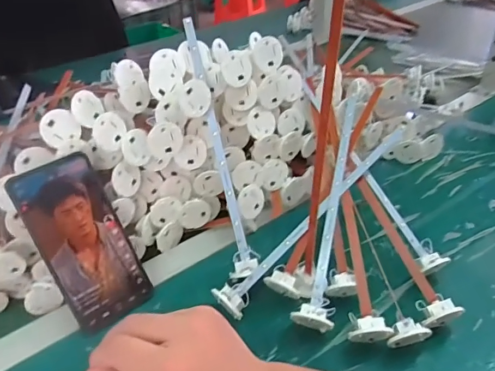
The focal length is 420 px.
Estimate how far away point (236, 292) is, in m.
0.441
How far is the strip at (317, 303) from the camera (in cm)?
46.1
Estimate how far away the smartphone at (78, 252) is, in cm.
41.7
